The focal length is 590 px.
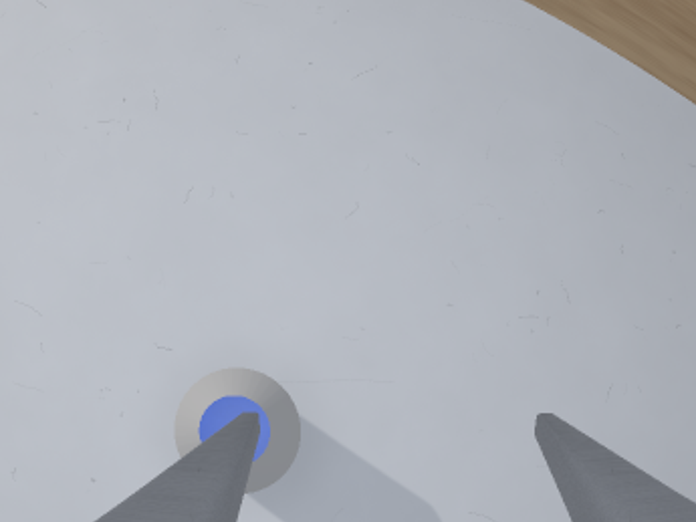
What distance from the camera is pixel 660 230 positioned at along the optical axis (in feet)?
1.58

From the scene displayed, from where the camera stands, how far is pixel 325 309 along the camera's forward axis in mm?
412

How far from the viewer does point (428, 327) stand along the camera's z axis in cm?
42.0

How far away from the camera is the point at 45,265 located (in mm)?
388

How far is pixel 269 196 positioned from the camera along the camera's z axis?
0.43 m

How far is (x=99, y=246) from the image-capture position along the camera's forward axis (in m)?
0.40

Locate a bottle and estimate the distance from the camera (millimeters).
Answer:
[230,408], 239 millimeters

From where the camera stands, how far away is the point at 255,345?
15.64 inches

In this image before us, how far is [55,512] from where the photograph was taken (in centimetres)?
34.2
